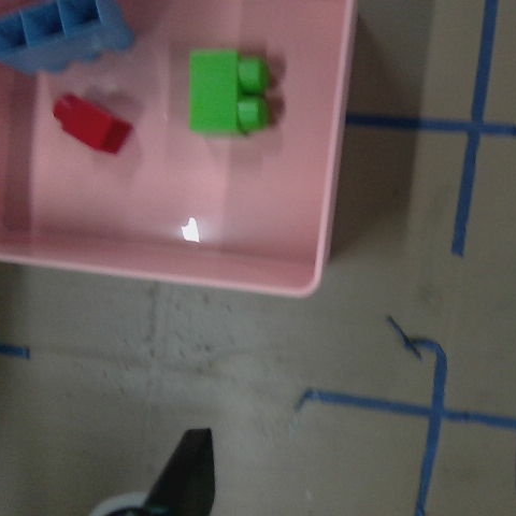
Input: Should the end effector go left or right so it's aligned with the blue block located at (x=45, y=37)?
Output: Should be left.
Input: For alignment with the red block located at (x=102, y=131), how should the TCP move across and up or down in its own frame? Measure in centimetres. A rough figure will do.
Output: Aligning the claw with the red block located at (x=102, y=131) in the gripper frame takes 19 cm to the left and 13 cm up.
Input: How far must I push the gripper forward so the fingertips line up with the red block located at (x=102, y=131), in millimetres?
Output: 259 mm or so.
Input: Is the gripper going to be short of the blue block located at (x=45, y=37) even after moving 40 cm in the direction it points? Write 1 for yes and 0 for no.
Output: 0
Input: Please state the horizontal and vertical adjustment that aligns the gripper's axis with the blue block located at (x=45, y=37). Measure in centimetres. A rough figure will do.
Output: It's 23 cm to the left and 20 cm up.
